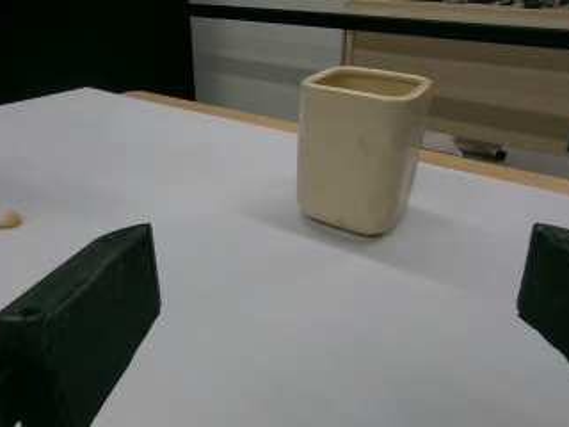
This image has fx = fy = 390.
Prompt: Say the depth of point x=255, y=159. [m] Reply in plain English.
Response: The camera is separated from point x=255, y=159 by 0.422 m.

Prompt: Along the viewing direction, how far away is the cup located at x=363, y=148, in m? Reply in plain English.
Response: The cup located at x=363, y=148 appears at a camera distance of 0.253 m.

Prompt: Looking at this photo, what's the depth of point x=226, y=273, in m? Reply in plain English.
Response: Looking through the camera, point x=226, y=273 is about 0.257 m away.

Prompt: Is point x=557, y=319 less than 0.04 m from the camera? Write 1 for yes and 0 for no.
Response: 0

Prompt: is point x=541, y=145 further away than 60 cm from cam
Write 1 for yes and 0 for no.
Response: 1

